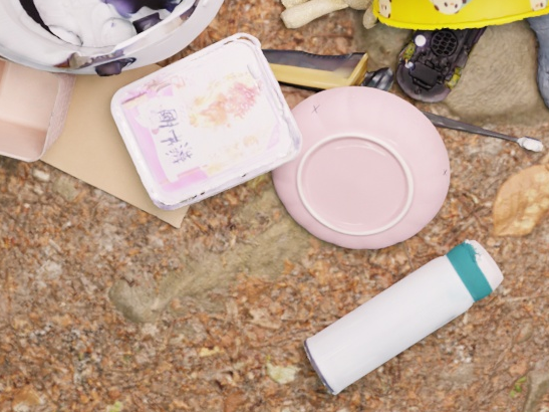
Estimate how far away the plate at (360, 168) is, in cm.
96.2
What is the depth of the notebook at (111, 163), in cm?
98.7
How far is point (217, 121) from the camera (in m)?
0.909
